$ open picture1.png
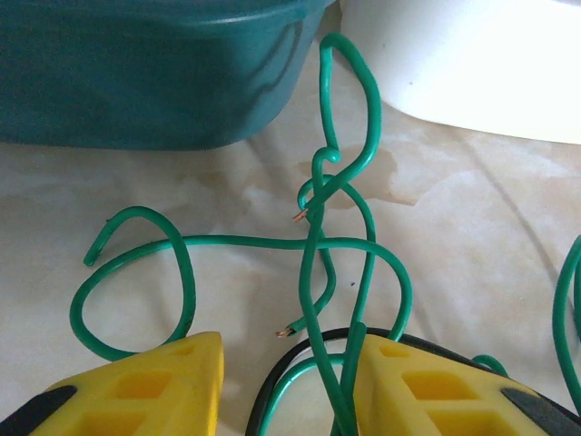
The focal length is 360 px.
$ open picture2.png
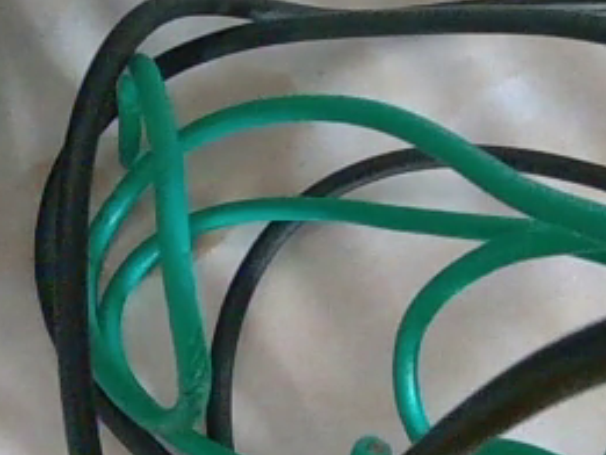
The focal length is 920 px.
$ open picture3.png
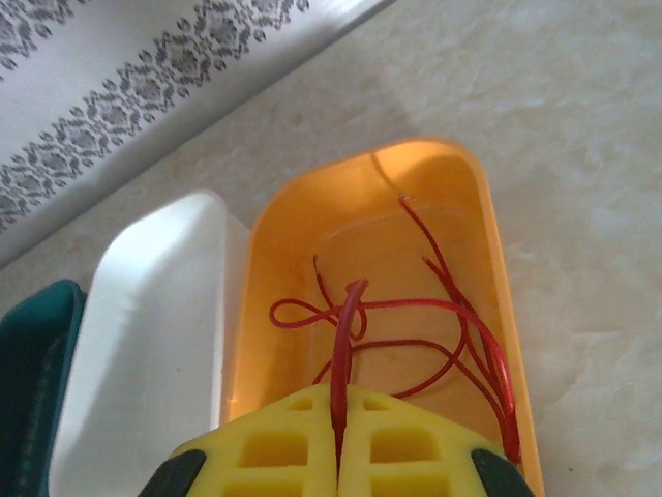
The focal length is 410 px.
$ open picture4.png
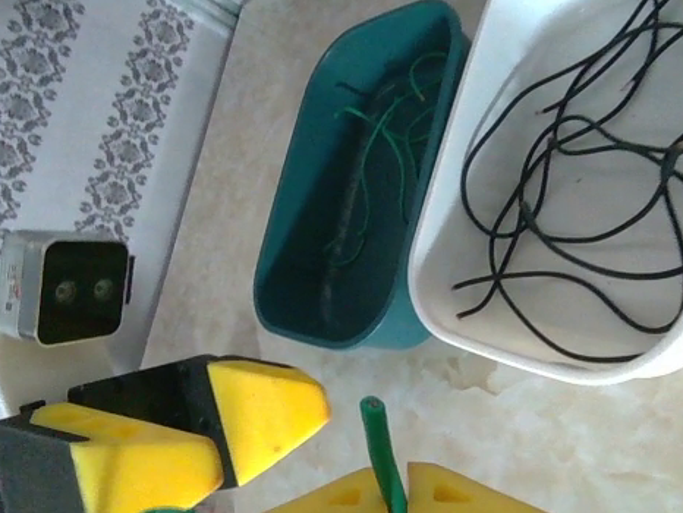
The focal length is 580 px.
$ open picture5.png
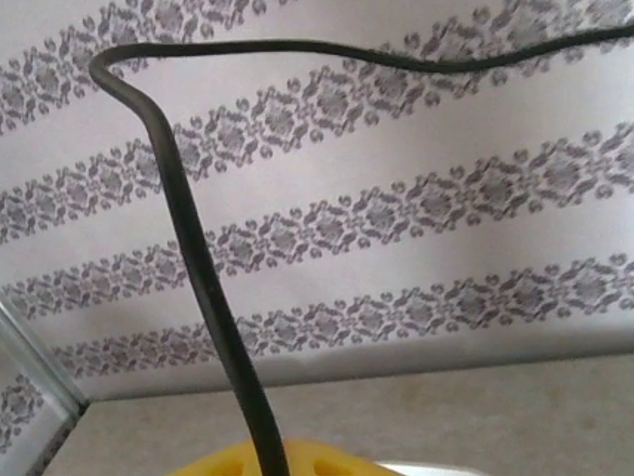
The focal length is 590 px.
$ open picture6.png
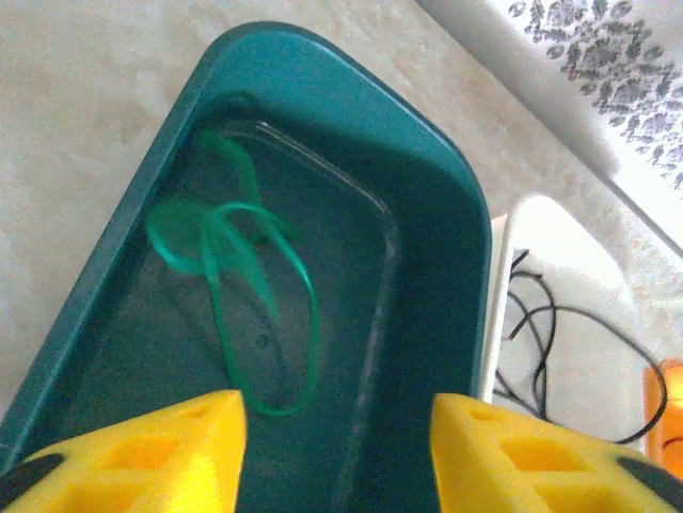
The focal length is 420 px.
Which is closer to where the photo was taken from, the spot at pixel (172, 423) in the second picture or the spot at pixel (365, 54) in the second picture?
Pretty sure it's the spot at pixel (172, 423) in the second picture.

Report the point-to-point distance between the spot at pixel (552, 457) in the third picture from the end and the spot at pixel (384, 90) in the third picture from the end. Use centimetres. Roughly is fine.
Estimated: 32 cm.

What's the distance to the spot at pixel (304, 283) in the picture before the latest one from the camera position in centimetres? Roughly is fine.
The depth is 71 cm.

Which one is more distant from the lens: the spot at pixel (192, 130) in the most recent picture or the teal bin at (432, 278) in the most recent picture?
The farther one is the teal bin at (432, 278) in the most recent picture.

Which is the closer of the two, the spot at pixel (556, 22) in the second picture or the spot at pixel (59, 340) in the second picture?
Pretty sure it's the spot at pixel (59, 340) in the second picture.

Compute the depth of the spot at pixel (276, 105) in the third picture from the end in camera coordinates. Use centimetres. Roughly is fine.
About 66 cm.

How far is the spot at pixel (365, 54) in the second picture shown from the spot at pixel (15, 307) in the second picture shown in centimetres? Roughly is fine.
roughly 6 cm

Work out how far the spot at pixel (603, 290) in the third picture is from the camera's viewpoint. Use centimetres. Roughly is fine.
Its depth is about 23 cm.

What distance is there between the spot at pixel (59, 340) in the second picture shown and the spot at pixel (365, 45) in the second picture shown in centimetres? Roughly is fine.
They're about 6 cm apart.

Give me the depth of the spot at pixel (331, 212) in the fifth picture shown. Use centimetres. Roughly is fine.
Estimated at 64 cm.

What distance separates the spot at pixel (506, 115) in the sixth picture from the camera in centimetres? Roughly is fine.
40 cm from the camera.

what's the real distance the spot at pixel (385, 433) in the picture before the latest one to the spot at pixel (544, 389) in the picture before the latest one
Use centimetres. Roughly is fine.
roughly 17 cm

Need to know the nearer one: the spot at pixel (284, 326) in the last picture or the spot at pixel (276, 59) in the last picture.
The spot at pixel (276, 59) in the last picture is closer to the camera.

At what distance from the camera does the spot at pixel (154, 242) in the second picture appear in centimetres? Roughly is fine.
It's 12 cm away.

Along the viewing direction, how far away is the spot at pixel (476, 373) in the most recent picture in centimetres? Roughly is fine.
That's 19 cm.

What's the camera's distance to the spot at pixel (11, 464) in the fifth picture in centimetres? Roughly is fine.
86 cm, roughly.

